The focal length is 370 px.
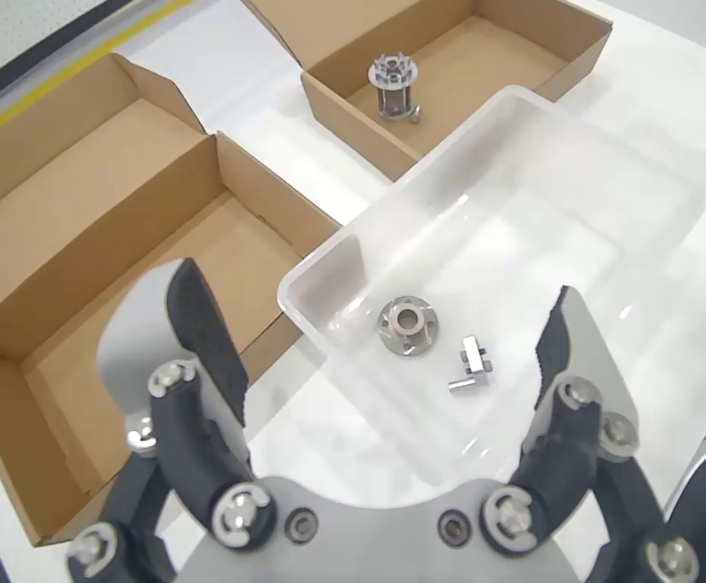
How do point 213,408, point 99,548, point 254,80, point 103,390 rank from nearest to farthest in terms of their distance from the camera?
point 99,548 < point 213,408 < point 103,390 < point 254,80

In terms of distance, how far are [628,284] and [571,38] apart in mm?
331

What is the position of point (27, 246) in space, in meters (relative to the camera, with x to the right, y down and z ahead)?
(-0.336, -0.046, 0.368)

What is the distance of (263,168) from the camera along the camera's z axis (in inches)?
13.71

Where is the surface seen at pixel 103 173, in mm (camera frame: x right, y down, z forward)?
(-282, -132, 402)

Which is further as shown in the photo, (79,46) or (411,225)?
(79,46)

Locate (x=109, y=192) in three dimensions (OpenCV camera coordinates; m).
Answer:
(-0.260, -0.105, 0.382)

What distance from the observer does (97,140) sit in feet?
1.44

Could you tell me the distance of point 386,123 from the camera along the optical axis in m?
0.45

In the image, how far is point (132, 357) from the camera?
0.290 feet

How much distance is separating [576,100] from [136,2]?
2211mm

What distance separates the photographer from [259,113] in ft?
1.60

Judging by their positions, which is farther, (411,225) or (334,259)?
(411,225)

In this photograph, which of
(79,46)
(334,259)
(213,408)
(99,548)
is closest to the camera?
(99,548)

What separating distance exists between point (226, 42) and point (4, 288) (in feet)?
5.18

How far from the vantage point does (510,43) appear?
0.48 meters

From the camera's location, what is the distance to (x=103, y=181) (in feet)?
1.29

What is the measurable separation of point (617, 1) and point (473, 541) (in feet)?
7.33

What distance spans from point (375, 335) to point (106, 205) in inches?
12.12

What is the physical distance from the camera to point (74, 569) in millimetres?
68

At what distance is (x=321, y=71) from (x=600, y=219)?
357mm

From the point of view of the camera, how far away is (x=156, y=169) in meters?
0.38

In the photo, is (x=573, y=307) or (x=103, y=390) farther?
(x=103, y=390)
